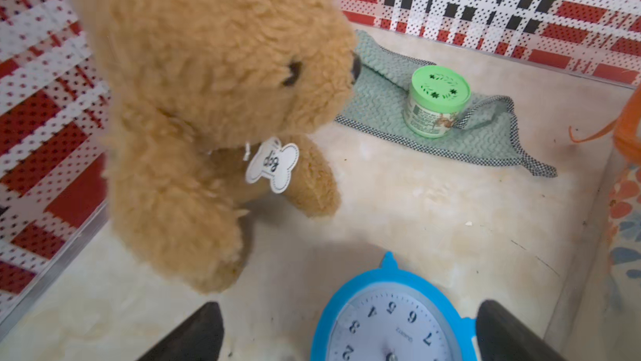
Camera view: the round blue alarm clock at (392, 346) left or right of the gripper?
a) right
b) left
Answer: a
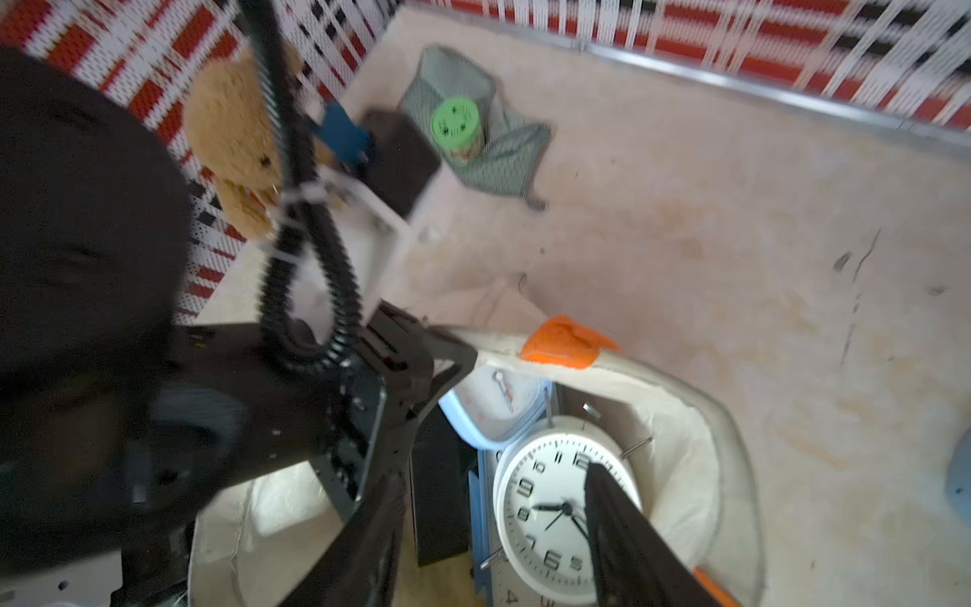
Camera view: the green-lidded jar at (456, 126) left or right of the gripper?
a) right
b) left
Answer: b
